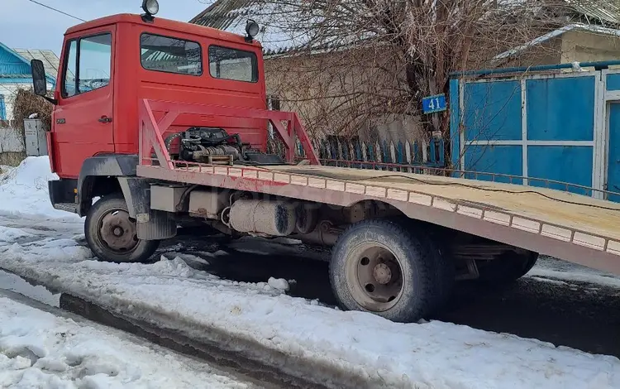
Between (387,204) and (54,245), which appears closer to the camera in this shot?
(387,204)

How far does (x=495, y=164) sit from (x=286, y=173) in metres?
4.89

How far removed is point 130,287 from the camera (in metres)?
5.27

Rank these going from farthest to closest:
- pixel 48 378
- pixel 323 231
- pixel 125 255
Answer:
pixel 125 255, pixel 323 231, pixel 48 378

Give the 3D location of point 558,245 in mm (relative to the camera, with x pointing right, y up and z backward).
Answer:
(1484, -304, -3258)

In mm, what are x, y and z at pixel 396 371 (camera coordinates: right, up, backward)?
(543, -1109, -3428)

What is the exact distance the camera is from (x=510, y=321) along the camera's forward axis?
179 inches

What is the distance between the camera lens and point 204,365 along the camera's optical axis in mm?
3752

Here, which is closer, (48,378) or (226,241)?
(48,378)

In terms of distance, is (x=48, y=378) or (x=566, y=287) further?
(x=566, y=287)

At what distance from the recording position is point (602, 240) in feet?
10.5

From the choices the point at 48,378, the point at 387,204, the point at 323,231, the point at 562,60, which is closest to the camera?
the point at 48,378

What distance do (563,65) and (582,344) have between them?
5.04 metres

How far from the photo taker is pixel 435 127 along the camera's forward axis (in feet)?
30.4

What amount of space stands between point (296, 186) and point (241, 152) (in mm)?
2425

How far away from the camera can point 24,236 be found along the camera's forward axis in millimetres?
8242

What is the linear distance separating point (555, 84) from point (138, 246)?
20.3 ft

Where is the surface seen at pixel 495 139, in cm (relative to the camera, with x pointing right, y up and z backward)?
(294, 87, -863)

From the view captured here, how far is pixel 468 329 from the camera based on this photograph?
4035 millimetres

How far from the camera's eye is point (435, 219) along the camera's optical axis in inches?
151

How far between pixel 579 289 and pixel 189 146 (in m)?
4.48

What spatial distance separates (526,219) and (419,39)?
544 centimetres

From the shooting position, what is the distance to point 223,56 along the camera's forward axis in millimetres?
7262
